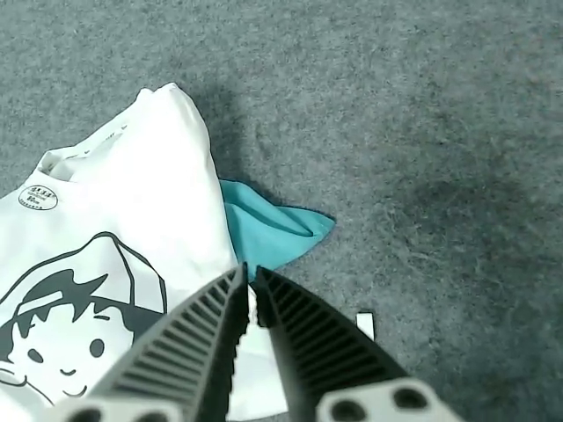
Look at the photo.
The camera sees the spot at pixel (335, 301) at a depth of 28.0 cm.
The spot at pixel (217, 32) has a depth from the camera of 35.1 cm.
For the spot at pixel (54, 268) versus the spot at pixel (136, 51), closer to the camera is the spot at pixel (54, 268).
